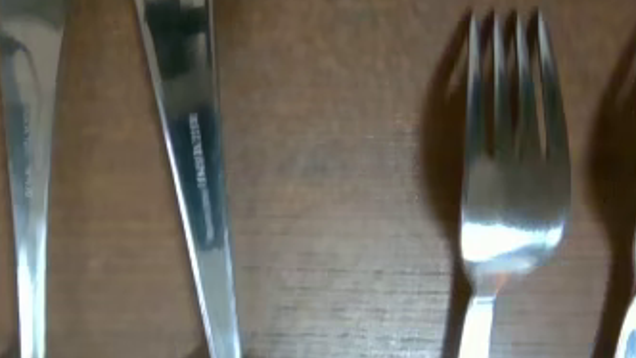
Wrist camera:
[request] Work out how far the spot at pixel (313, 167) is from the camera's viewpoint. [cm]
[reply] approximately 16.2 cm
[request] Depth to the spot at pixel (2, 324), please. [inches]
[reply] approximately 6.2 in
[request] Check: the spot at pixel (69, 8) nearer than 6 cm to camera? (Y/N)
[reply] N
